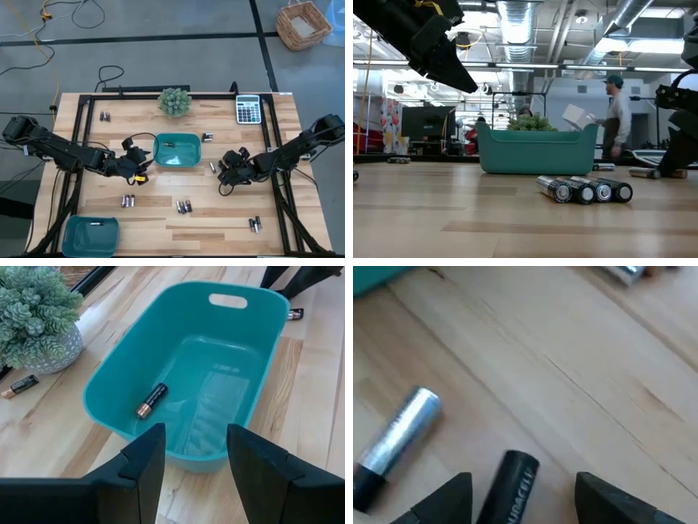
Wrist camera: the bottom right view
gripper translation to the black battery near (504, 512): Left by 7 mm, then down by 4 mm, then back by 10 mm.
